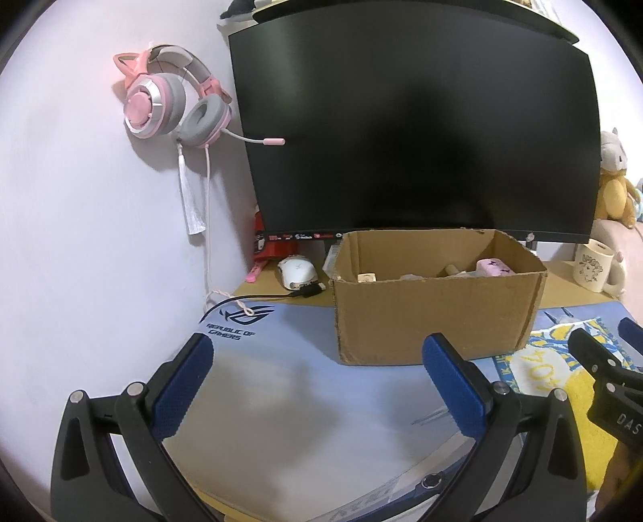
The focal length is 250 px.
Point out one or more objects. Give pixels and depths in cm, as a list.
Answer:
- dark monitor [413, 132]: 26.9 cm
- open cardboard box [438, 317]: 20.0 cm
- white mouse [297, 273]: 42.8 cm
- blue desk mat [281, 361]: 27.2 cm

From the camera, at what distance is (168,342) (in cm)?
32.0

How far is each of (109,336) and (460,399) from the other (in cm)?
35.9

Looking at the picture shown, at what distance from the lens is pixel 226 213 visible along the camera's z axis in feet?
1.562

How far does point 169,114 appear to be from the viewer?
0.748 ft

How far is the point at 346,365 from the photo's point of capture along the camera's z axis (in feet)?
0.840

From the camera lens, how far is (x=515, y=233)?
291 mm

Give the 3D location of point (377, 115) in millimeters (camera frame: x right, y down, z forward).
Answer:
(76, -190, 269)

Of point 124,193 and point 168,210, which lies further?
point 168,210

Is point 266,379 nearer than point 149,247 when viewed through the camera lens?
Yes

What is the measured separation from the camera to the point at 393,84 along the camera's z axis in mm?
241

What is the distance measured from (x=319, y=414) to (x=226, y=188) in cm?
44.8

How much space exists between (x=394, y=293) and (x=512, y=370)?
0.175 m

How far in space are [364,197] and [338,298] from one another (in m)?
0.174

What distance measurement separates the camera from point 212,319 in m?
0.366

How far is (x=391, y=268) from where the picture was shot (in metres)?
0.352

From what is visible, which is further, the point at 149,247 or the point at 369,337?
the point at 149,247

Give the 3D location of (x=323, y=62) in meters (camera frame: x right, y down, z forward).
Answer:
(0.007, -0.263, 0.244)
